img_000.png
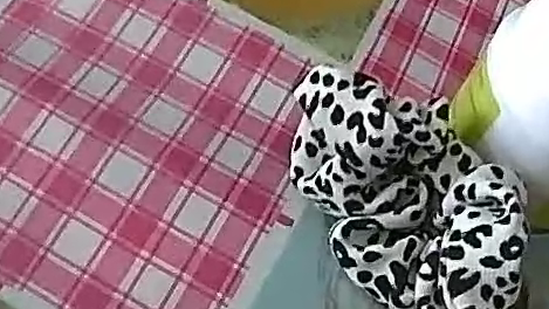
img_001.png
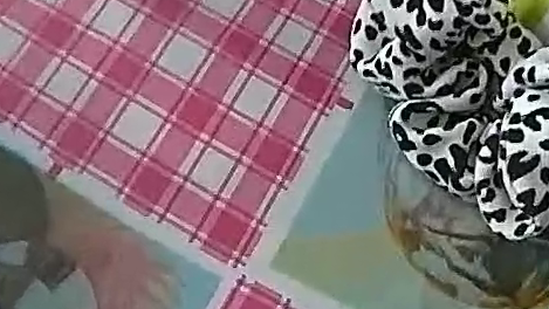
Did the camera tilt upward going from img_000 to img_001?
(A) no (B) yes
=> (A)
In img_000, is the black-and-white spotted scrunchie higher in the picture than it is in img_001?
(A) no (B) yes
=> (A)
